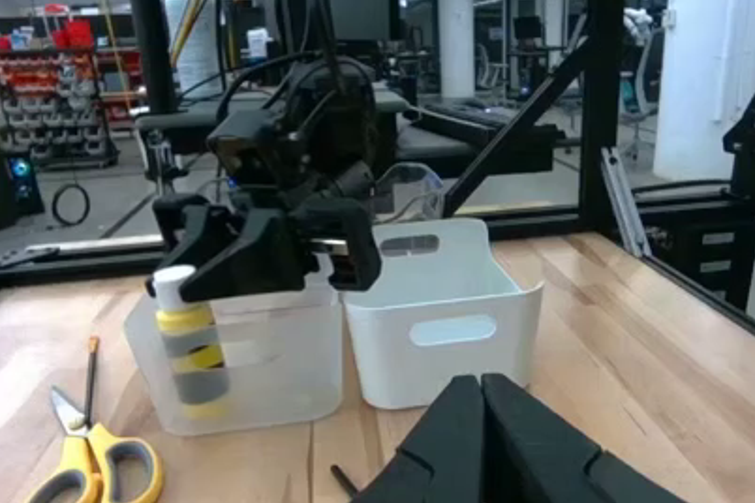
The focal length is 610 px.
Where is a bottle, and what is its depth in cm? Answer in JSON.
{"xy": [188, 331], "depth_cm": 38.1}
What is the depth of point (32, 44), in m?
4.538
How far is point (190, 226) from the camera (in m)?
0.418
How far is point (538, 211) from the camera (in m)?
0.830
